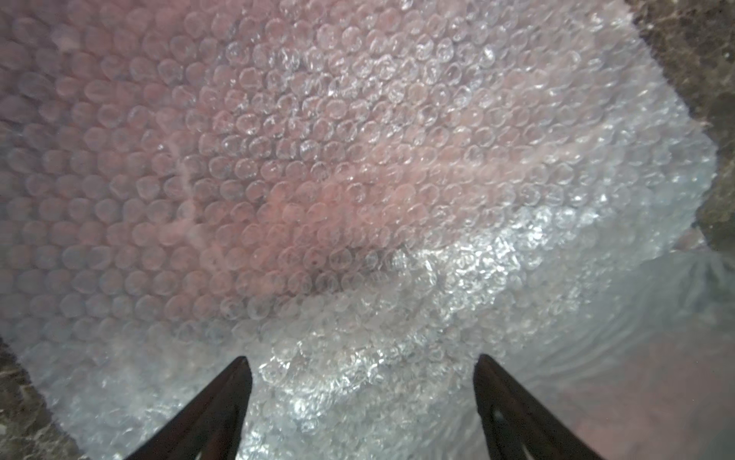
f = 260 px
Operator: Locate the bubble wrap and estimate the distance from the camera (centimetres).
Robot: <317, 159>, 11.7 centimetres
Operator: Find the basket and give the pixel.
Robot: I can't tell, because I don't see any basket.
